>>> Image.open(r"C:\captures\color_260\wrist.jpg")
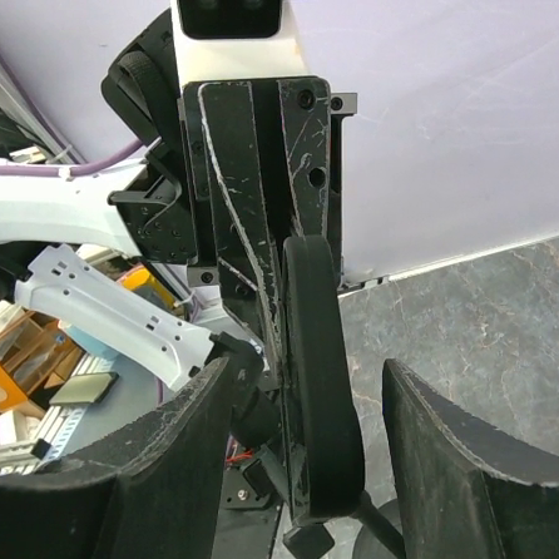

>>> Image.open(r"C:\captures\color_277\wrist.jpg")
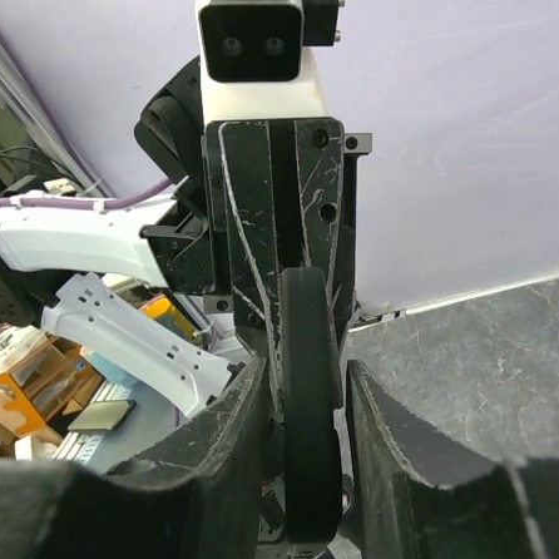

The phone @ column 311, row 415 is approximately 12 millimeters in width.
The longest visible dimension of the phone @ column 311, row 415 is 70 millimeters.
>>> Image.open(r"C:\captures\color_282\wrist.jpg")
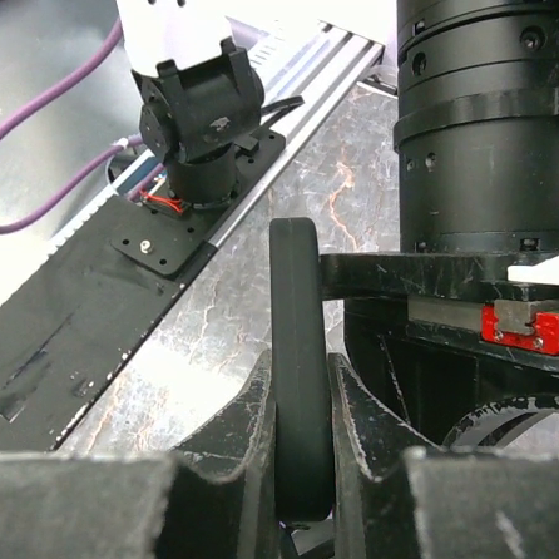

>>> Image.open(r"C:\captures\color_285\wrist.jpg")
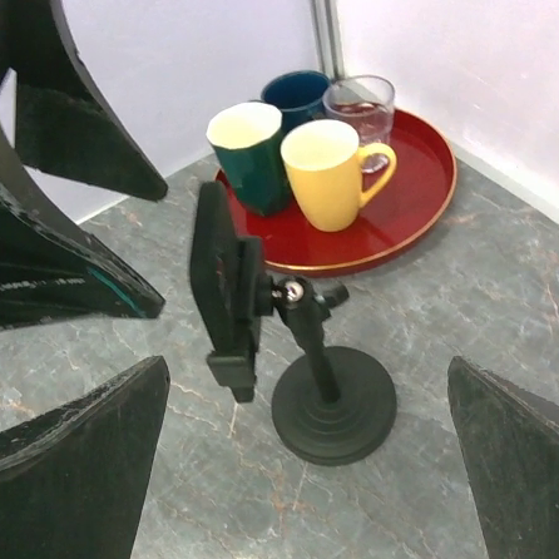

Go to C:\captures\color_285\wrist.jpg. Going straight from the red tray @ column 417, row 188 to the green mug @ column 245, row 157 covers 212 millimeters.
